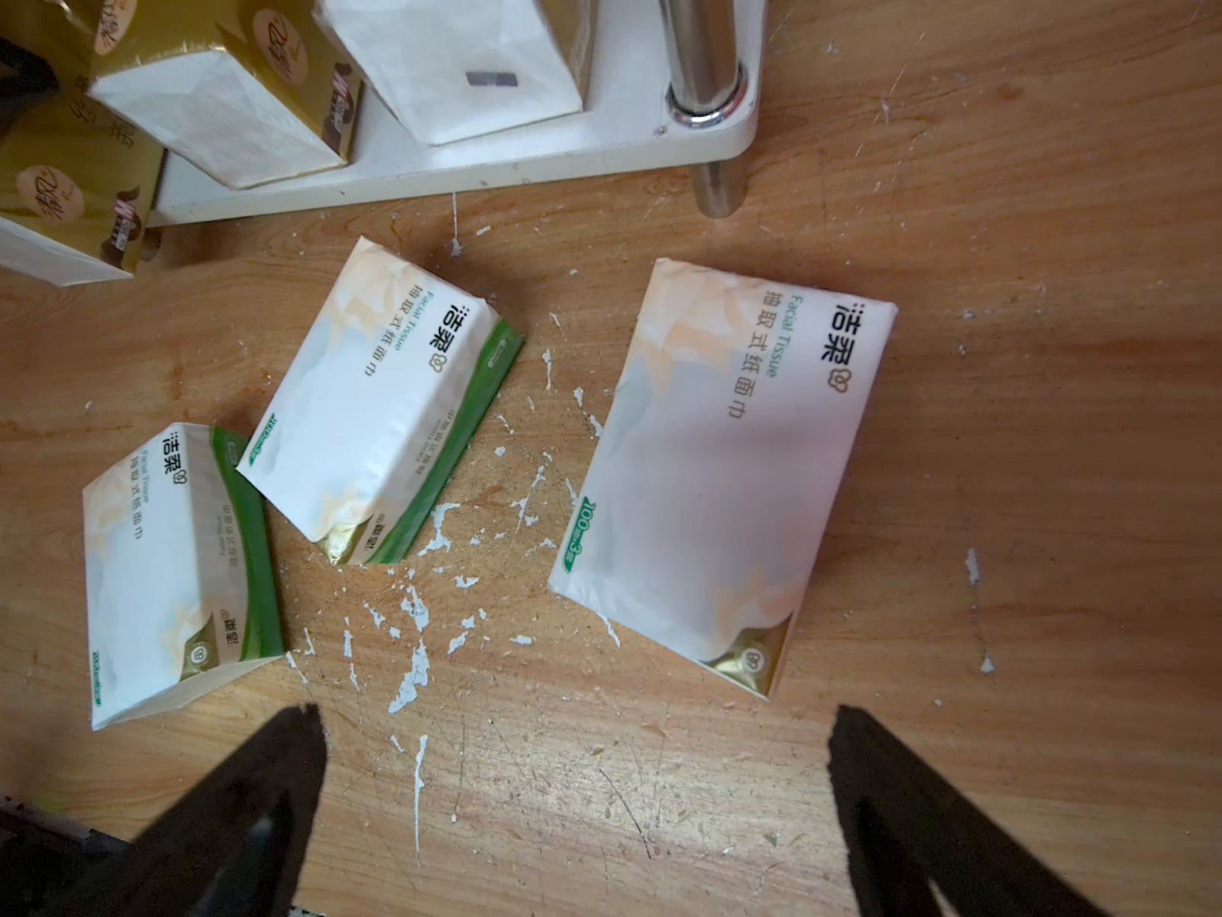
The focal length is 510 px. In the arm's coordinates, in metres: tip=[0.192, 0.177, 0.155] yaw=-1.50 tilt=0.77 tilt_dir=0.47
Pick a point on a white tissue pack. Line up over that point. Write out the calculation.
White tissue pack: pixel (686, 552)
Spot straight below the gripper: (677, 665)
Gap right in the picture ≈ 0.005 m
Gap up in the picture ≈ 0.036 m
Picture right, in the arm's axes = (cos(yaw), sin(yaw)) = (cos(-1.50), sin(-1.50)) = (0.071, -0.997)
Picture up, in the arm's axes = (-sin(yaw), cos(yaw)) = (0.997, 0.071)
Move = gap right × picture right + gap up × picture up = 0.005 × (0.071, -0.997) + 0.036 × (0.997, 0.071) = (0.036, -0.002) m
Target = tip + move = (0.192, 0.177) + (0.036, -0.002) = (0.228, 0.175) m
Distance to move = √(0.036² + (-0.002)²) = 0.036 m
Lined up to begin with (within 0.02 m)? 0.036 ≥ 0.02, so no
